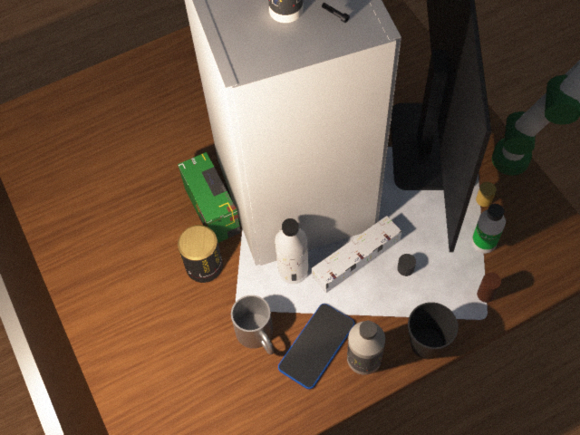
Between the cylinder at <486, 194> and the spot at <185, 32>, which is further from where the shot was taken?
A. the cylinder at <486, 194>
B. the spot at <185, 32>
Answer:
B
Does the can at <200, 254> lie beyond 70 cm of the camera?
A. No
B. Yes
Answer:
B
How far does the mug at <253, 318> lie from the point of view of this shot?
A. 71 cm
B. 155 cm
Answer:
B
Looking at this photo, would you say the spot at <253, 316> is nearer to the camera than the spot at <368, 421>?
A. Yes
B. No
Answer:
A
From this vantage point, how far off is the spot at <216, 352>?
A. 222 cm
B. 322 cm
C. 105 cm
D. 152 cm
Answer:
D
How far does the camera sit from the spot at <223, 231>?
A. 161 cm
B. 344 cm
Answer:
A
